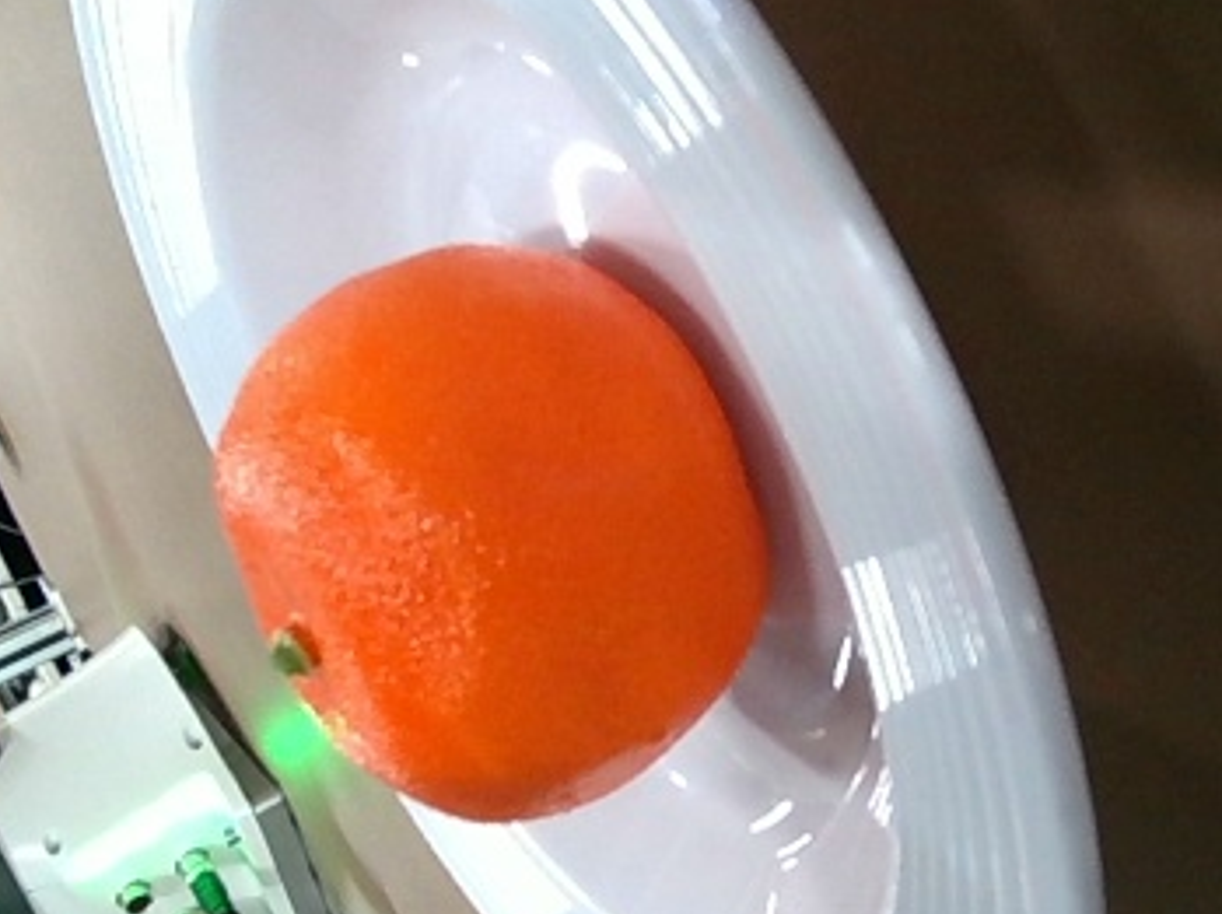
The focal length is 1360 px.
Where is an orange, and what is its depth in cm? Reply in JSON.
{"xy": [491, 523], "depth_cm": 14.9}
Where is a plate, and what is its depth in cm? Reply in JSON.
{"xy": [400, 15], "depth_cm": 16.9}
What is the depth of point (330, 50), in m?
0.182
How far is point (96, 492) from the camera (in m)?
0.727
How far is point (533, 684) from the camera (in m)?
0.154
